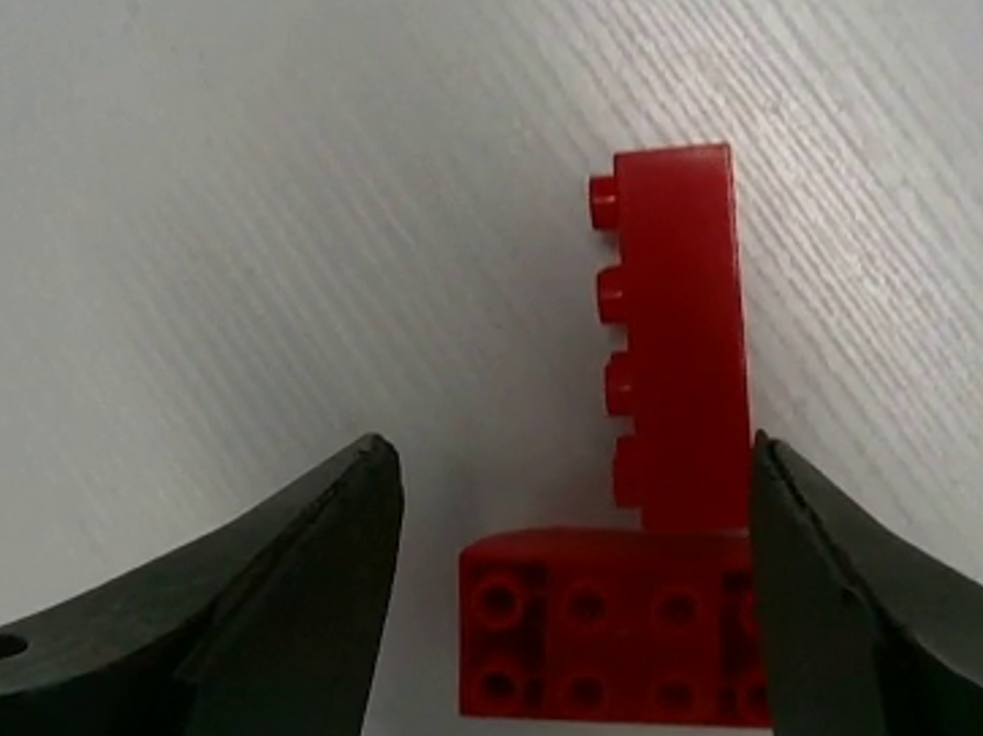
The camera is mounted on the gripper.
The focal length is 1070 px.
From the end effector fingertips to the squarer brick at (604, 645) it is 5.8 centimetres.
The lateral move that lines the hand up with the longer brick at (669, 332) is 1.5 centimetres to the right.
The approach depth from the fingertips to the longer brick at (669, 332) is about 3.0 centimetres.
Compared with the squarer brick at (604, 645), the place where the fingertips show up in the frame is higher.
